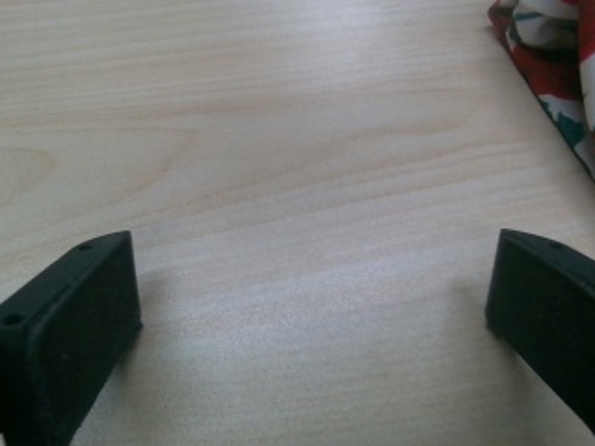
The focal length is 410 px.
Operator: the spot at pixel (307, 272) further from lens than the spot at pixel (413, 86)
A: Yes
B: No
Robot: B
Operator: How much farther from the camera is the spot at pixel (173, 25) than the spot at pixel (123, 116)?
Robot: 2.2 centimetres.
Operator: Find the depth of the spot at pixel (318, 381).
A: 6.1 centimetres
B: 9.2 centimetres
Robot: B
